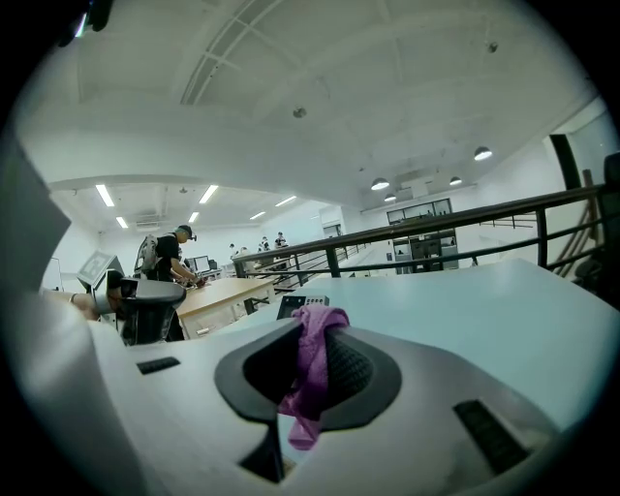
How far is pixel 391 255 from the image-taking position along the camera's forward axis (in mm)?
6762

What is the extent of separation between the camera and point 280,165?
270.7 cm

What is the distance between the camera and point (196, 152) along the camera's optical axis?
149.6cm

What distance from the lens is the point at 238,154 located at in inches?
79.50

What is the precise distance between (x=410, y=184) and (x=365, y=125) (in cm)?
360.9

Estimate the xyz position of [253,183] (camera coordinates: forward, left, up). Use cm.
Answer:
(227.5, 98.2, 104.2)

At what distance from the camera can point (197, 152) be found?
1507mm

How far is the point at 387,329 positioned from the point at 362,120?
3570 millimetres

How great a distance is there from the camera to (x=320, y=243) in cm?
108.7

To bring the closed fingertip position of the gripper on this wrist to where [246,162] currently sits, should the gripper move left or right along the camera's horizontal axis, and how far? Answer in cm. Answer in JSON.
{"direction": "left", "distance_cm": 108.0}

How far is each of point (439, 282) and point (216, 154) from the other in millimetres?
2758

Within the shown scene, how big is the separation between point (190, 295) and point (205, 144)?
2.023 metres

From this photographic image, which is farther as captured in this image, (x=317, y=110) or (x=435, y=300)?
(x=317, y=110)

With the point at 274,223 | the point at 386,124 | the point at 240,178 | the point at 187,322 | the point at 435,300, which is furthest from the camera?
the point at 274,223

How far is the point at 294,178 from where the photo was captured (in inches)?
118.46

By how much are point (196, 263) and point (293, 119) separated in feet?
13.622

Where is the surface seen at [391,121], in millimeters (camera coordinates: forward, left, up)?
(2342, -1725, 2652)

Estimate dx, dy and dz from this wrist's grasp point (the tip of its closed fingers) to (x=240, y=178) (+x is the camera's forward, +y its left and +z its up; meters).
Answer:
(1.984, 1.122, 1.115)

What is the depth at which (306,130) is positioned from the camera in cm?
260.1

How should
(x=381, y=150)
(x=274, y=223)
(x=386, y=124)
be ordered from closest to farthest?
(x=386, y=124)
(x=381, y=150)
(x=274, y=223)

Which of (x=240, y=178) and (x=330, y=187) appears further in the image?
(x=330, y=187)

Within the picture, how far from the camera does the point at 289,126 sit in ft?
8.054

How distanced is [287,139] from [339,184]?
230.1cm

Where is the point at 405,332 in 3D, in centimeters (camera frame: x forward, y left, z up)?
(30.6, -24.3, -22.7)

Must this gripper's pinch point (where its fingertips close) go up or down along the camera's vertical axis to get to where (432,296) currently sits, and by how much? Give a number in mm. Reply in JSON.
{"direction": "down", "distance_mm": 134}

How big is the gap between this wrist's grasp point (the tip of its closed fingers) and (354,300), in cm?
53.8

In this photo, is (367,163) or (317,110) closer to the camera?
(317,110)
